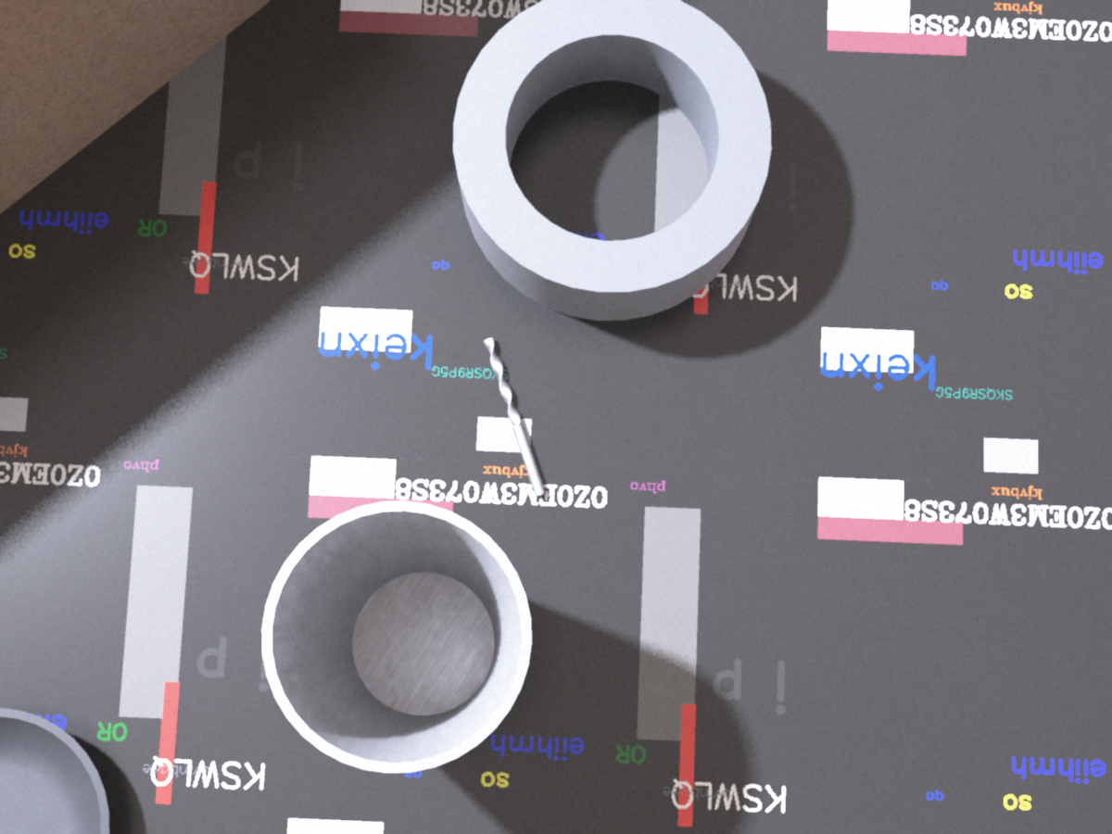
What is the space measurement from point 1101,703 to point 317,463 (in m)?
0.30

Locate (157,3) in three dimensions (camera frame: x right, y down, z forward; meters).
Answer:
(-0.140, -0.146, 0.615)

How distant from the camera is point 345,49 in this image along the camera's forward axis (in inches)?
26.51

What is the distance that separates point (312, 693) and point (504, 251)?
0.548 ft

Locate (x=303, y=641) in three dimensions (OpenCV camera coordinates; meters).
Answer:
(-0.082, 0.073, 0.568)

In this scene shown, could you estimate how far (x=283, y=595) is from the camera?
0.54 meters

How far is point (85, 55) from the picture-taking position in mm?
609

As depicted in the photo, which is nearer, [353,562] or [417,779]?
[353,562]

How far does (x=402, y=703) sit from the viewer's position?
0.63m

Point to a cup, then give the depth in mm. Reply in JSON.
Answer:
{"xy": [397, 637], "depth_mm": 635}

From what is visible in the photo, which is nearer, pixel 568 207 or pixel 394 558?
pixel 394 558

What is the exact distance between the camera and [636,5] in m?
0.62

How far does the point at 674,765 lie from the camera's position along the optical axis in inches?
24.86

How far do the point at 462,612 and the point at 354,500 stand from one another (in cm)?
5.8

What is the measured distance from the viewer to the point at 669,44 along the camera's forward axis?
0.62 m

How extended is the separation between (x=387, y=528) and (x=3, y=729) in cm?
17.4

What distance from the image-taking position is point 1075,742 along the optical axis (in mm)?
632
